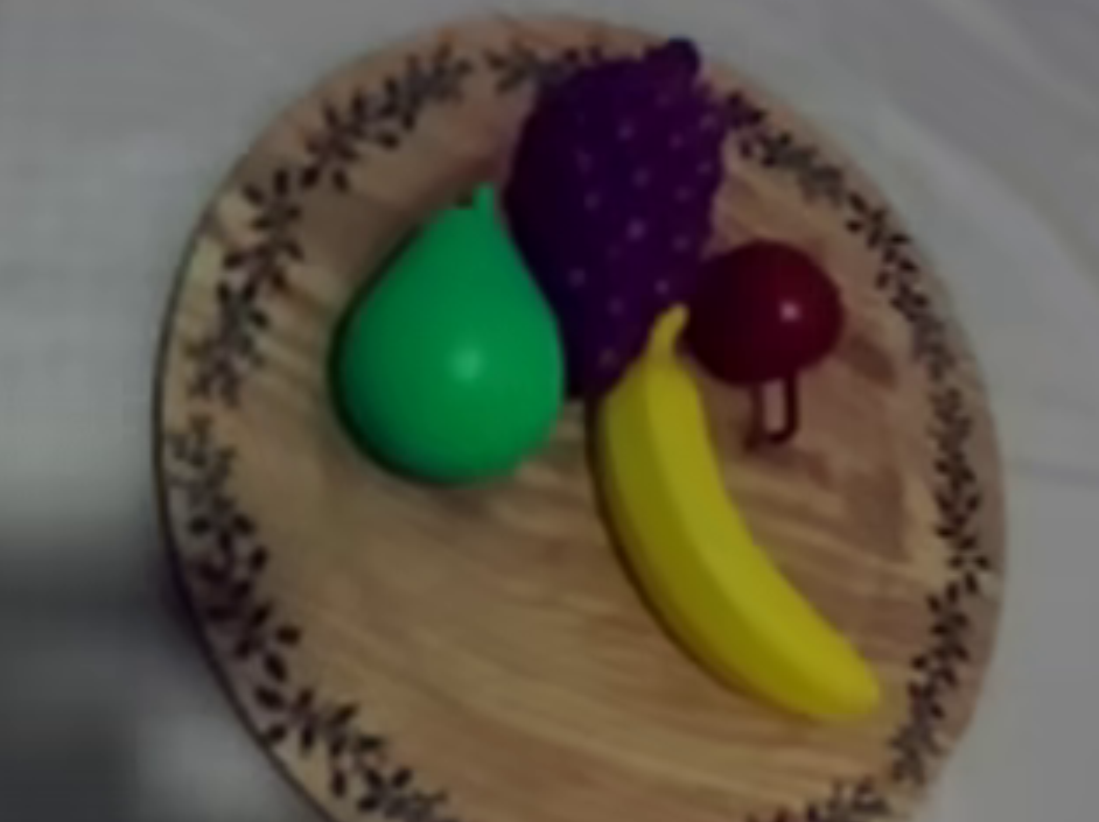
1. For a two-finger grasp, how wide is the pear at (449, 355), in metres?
Probably around 0.066 m.
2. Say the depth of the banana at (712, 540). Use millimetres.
Maybe 397 mm.
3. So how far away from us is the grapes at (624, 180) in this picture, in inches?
About 15.4 in from the camera.
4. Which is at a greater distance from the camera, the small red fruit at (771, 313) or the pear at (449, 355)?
That's the small red fruit.
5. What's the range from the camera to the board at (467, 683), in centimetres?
Roughly 39.8 cm from the viewpoint.
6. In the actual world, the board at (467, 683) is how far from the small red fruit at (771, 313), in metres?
Best guess: 0.152 m.
